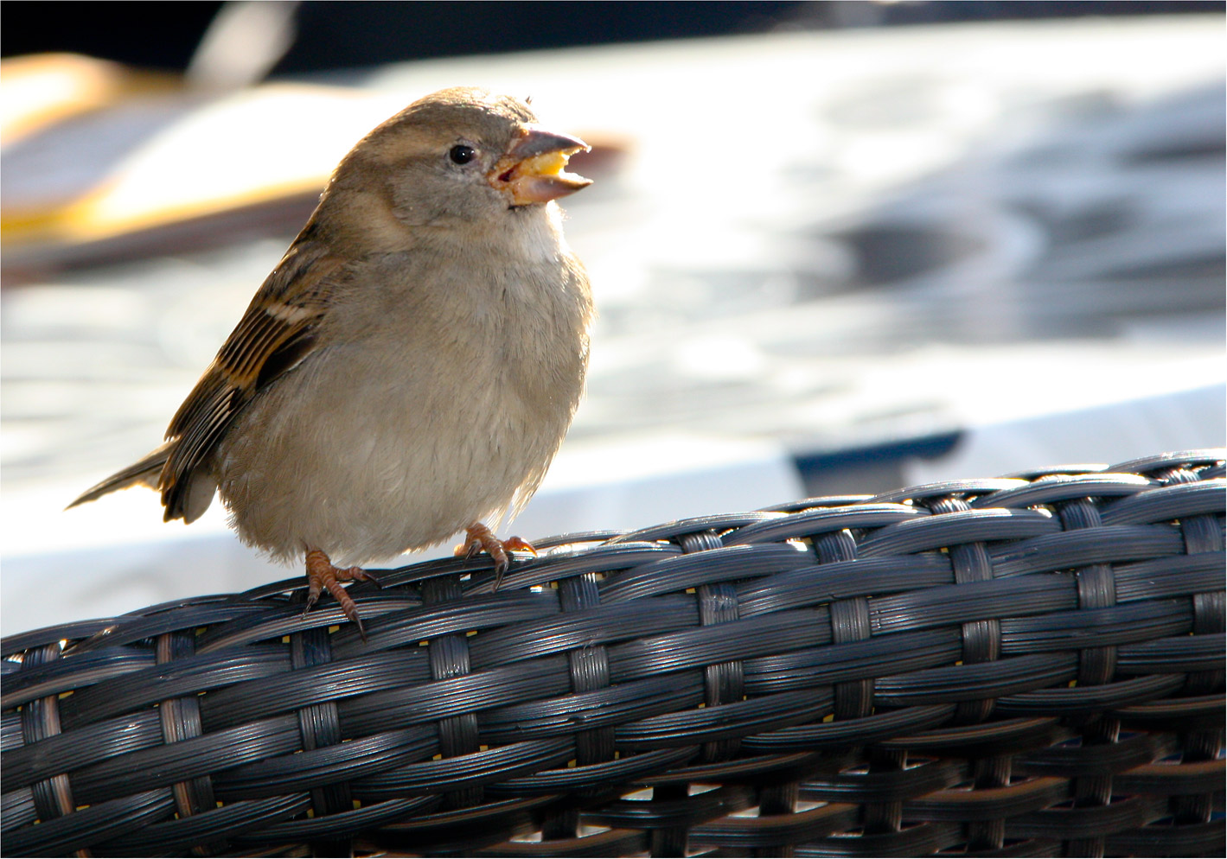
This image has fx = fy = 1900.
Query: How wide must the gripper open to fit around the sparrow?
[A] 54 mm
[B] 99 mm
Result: A
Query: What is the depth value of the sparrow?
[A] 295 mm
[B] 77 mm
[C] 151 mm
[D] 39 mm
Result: A
